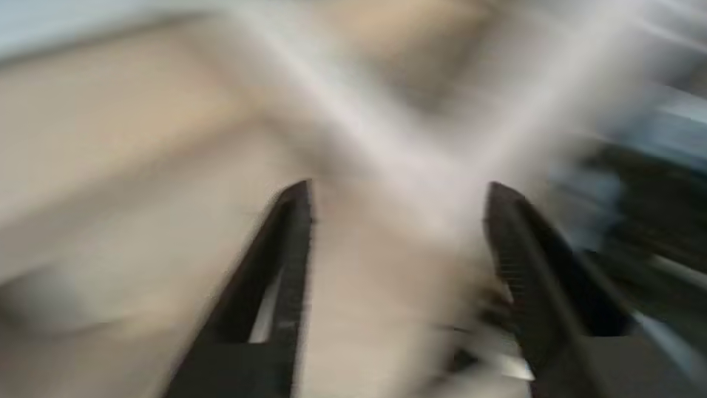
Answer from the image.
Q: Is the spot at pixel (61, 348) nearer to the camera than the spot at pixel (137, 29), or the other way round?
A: the spot at pixel (137, 29)
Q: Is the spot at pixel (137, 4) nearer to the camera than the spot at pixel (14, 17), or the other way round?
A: the spot at pixel (14, 17)
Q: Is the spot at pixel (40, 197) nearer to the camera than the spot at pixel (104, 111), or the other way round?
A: the spot at pixel (40, 197)
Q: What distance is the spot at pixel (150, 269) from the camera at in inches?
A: about 32.2 in
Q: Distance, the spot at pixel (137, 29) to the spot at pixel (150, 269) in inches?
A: about 16.8 in
